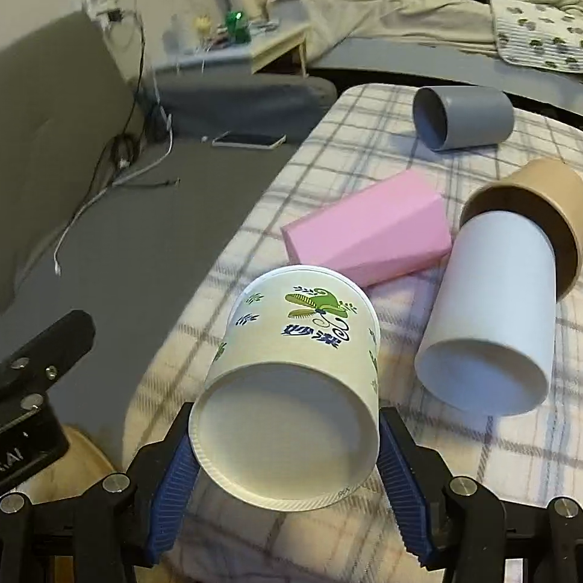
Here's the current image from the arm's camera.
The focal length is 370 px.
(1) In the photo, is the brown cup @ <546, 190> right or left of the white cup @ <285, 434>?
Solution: right
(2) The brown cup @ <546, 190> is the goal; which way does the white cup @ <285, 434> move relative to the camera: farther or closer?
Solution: farther
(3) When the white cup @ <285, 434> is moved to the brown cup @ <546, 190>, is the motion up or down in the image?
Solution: up
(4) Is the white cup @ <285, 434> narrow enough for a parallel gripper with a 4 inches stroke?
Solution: yes
